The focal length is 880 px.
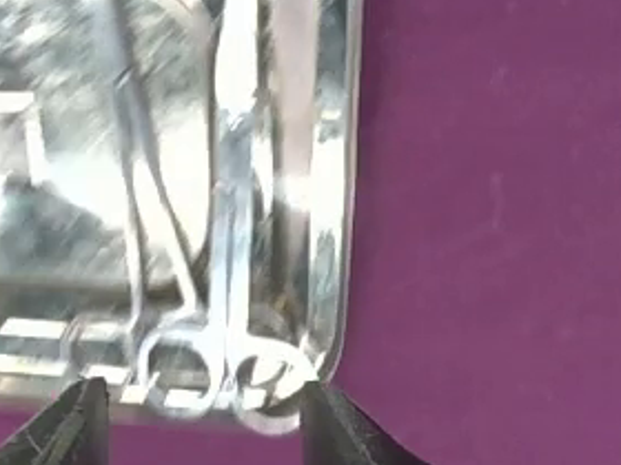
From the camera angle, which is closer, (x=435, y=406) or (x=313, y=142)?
(x=313, y=142)

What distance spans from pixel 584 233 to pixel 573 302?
0.066 ft

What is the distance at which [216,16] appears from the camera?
0.729ft

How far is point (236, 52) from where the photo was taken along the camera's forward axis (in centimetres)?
22.5

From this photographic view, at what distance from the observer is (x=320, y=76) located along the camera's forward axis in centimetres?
22.5

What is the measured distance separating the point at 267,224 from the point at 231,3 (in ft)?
0.195

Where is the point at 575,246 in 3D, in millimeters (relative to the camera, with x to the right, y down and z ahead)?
(69, 4, 239)

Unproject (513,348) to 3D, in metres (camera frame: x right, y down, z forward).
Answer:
(0.056, 0.033, 0.252)

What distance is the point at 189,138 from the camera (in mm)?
235

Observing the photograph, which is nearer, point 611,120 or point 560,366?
point 611,120

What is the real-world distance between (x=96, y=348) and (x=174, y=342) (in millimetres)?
25

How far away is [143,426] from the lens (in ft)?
0.897

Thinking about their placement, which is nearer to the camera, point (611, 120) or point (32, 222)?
point (611, 120)

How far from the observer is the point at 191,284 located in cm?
25.2

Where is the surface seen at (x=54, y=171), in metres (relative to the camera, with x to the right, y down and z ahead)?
(-0.073, -0.017, 0.243)

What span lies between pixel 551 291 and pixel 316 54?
0.090 m

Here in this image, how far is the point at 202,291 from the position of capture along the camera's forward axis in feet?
0.826

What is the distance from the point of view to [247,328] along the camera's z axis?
0.254 m

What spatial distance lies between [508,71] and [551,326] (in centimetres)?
7.2

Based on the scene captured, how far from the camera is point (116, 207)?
0.245m

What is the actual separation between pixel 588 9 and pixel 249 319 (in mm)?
119
